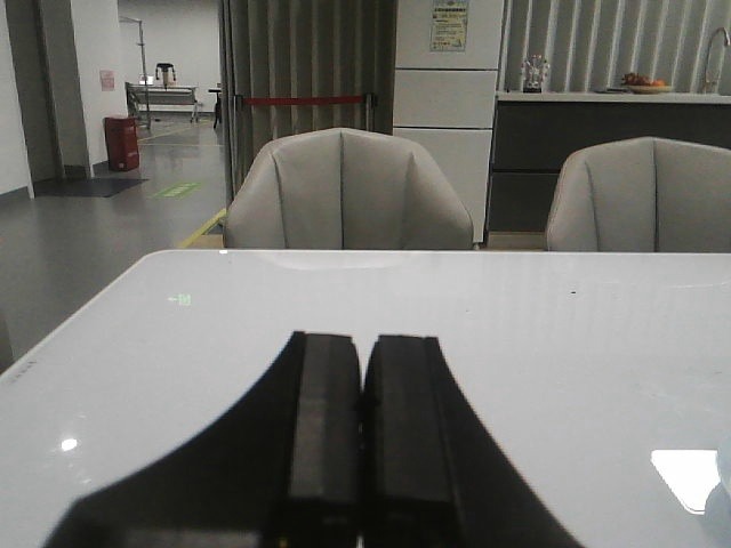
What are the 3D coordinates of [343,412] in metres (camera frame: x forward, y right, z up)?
(0.089, -0.004, -0.026)

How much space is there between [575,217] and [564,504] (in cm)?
74.6

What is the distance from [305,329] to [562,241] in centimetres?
57.0

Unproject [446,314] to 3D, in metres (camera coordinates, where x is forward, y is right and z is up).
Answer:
(0.679, 0.097, -0.080)

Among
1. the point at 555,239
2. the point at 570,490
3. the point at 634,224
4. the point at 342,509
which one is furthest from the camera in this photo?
the point at 634,224

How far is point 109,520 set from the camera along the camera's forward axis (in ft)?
0.197

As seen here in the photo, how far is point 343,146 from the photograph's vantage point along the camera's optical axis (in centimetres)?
121.1

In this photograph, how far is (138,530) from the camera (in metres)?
0.059

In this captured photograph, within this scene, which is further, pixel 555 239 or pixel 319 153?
pixel 319 153

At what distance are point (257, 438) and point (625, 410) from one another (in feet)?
1.579

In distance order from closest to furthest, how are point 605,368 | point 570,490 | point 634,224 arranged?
point 570,490, point 605,368, point 634,224

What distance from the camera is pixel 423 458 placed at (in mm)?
79

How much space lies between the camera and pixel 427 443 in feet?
0.270

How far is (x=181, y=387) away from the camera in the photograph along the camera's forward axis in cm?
51.4

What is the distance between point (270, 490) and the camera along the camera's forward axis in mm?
70

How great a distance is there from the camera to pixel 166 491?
0.217 feet

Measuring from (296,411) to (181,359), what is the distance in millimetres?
517

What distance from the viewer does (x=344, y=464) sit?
3.07 inches

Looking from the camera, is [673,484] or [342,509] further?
[673,484]

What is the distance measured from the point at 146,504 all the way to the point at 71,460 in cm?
42.1

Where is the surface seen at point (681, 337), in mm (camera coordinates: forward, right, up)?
(622, 346, -98)

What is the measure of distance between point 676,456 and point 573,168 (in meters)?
0.764

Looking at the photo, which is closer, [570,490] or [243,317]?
[570,490]
